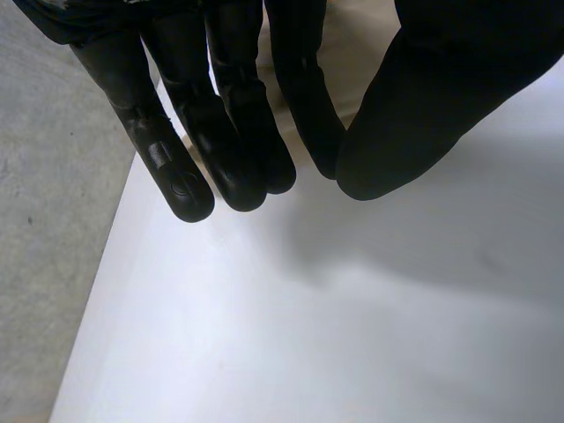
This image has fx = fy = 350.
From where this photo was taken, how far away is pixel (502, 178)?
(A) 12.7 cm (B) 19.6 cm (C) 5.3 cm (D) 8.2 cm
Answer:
(A) 12.7 cm
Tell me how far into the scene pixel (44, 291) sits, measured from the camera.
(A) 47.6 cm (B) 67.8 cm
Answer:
(A) 47.6 cm
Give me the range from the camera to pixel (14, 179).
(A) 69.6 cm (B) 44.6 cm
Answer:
(B) 44.6 cm
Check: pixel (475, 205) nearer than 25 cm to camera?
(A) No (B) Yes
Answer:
(B) Yes
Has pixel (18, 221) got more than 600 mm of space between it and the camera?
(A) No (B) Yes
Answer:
(A) No
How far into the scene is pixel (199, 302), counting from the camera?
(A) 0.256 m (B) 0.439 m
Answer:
(A) 0.256 m
